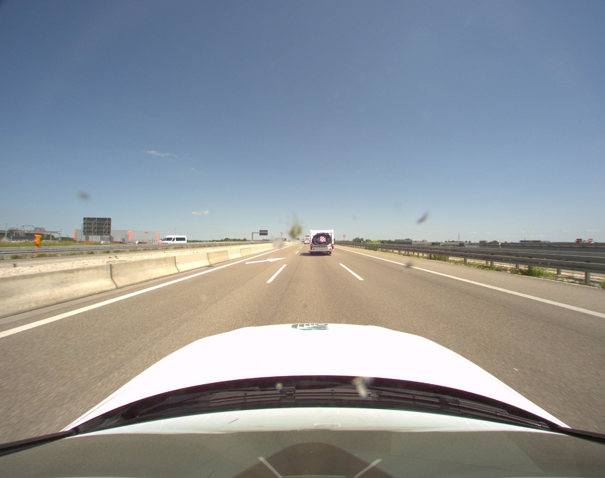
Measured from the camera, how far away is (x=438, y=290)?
6.61 meters

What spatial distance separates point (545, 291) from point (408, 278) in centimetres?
369

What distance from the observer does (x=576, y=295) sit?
6013 millimetres

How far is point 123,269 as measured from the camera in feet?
25.9

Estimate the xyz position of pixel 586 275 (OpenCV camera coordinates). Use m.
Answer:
(11.81, 1.60, 9.56)

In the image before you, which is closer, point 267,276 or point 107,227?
point 267,276

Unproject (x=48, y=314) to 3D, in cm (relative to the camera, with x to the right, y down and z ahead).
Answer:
(-544, 160, 477)

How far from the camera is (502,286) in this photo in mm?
7070

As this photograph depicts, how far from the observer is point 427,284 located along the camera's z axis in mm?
7425

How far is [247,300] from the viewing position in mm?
5724

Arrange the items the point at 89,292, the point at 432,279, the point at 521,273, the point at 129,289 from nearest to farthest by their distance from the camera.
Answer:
the point at 89,292 < the point at 129,289 < the point at 432,279 < the point at 521,273

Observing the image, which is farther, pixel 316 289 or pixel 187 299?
pixel 316 289

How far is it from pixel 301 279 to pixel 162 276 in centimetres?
600

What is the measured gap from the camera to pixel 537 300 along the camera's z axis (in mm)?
5513

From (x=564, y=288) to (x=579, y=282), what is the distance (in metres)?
1.93

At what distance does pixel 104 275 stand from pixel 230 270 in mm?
5109

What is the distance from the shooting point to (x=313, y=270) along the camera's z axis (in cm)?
1119

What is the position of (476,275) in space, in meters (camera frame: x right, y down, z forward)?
(6.93, 1.54, 9.25)

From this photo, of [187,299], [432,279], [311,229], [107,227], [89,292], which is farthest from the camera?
[107,227]

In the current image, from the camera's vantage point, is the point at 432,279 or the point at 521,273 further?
the point at 521,273

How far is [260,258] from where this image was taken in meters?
19.6

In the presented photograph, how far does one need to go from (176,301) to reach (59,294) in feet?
9.83

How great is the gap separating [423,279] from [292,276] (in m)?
5.10
